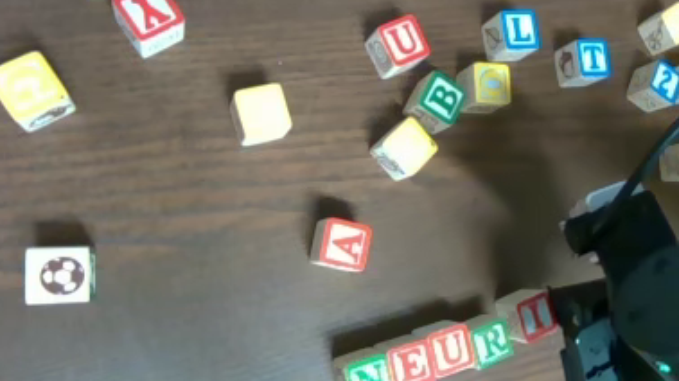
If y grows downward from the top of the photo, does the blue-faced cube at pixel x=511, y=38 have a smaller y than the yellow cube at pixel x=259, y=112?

yes

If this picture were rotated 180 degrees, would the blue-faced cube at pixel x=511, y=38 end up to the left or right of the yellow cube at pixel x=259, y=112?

left

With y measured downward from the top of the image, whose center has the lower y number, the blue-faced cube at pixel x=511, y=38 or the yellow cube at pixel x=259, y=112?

the blue-faced cube

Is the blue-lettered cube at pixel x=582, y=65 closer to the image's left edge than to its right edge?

no

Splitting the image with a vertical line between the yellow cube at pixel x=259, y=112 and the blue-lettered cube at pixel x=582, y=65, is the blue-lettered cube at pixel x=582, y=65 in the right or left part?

right

